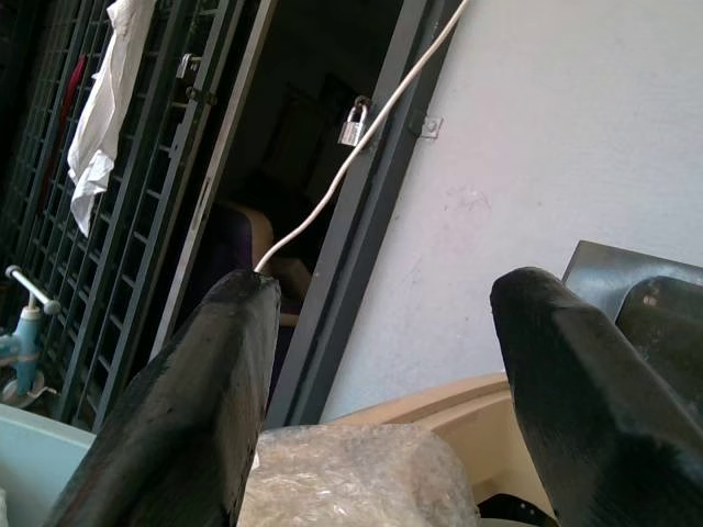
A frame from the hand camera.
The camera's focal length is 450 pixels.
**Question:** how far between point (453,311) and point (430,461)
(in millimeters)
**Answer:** About 485 millimeters

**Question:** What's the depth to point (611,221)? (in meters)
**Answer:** About 0.556 meters

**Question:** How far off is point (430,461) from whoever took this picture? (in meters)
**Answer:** About 0.208 meters

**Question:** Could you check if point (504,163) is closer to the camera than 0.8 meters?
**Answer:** Yes

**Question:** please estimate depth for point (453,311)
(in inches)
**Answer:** About 26.7 inches

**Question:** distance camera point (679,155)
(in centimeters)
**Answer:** About 51.8 centimeters

